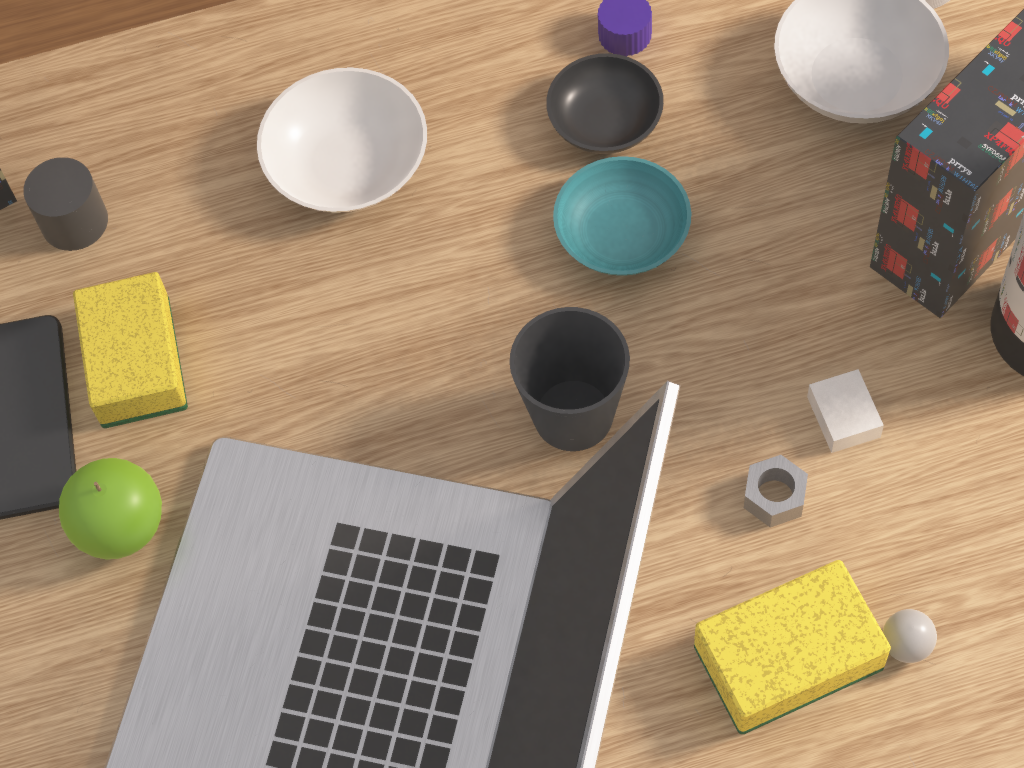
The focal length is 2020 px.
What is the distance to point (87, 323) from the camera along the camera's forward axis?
1391mm

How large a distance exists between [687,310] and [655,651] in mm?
251

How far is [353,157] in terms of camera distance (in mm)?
1479

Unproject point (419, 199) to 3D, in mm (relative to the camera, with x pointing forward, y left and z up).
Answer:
(1464, 67, 134)

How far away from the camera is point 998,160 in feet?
4.127

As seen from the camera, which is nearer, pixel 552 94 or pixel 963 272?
pixel 963 272

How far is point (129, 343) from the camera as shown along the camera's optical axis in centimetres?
138.2

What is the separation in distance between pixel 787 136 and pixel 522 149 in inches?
7.60

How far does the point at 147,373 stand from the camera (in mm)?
1371

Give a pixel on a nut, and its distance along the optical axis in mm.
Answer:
[781,474], 1339 mm

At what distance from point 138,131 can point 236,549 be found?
35.5cm

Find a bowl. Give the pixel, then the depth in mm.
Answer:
(622,215), 1444 mm

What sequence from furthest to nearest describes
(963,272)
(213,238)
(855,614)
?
(213,238) → (963,272) → (855,614)

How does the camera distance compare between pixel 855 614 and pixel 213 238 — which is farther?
pixel 213 238

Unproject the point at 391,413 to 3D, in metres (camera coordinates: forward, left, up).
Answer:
(1.388, 0.083, -0.020)

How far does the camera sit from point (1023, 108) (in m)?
1.274

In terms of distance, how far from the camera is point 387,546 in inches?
52.40

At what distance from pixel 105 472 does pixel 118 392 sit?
7.3cm

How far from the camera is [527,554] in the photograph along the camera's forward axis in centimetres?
132.3
